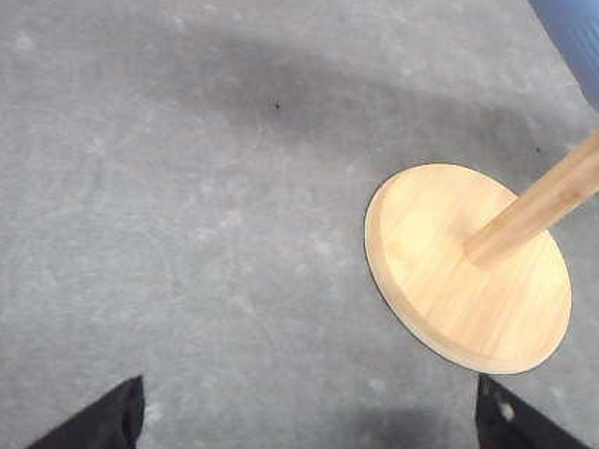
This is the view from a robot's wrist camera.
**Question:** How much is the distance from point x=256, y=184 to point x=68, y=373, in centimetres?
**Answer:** Around 16.2 centimetres, point to point.

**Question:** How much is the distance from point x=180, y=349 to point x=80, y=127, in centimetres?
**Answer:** Around 14.6 centimetres, point to point.

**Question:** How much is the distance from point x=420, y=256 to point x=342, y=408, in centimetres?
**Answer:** Around 11.3 centimetres, point to point.

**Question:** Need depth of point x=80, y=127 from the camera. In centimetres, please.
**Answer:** I'd say 39.1 centimetres.

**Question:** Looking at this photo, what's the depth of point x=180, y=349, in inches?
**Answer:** 13.5 inches from the camera.

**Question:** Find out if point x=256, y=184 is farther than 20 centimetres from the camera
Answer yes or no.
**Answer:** yes

